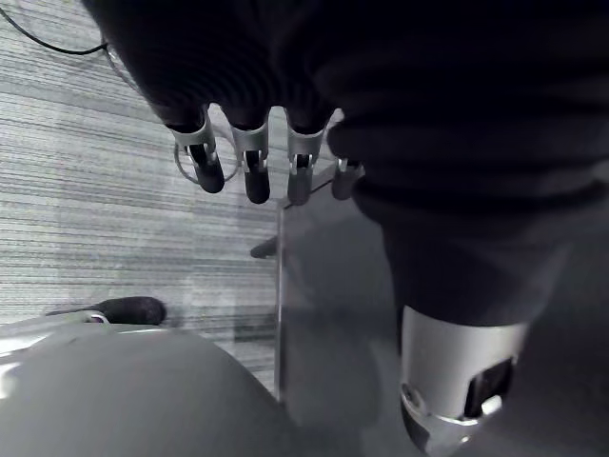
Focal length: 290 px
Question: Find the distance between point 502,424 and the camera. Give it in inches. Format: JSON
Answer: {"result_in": 5.3}

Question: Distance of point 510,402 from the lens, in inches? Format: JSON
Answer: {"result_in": 5.2}

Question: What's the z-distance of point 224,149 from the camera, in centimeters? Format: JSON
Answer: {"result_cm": 62.7}

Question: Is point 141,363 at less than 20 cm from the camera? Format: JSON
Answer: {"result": true}

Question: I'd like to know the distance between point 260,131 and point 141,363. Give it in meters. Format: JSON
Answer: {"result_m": 0.113}

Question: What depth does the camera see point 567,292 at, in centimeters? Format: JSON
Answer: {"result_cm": 11.5}

